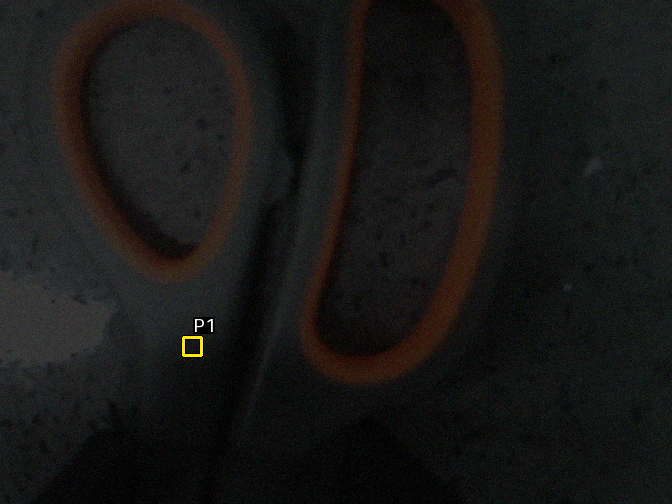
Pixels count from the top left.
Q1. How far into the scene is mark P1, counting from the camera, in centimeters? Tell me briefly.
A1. Depth: 11.0 centimeters.

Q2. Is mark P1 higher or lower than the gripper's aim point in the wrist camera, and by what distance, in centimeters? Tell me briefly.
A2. 2.3 centimeters up relative to the gripper axis.

